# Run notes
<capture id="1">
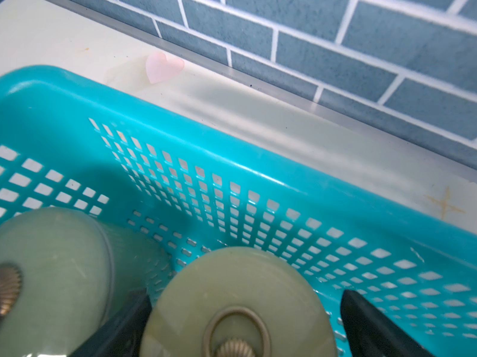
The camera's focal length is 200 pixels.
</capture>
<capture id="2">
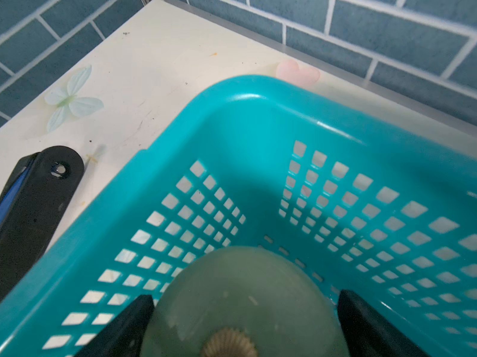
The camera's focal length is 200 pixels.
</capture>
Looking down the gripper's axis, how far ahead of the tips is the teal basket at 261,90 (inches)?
~1.8 inches.
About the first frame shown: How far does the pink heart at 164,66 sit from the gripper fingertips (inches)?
~11.4 inches.
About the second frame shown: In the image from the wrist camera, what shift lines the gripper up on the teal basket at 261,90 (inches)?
0.2 inches right, 3.2 inches up.
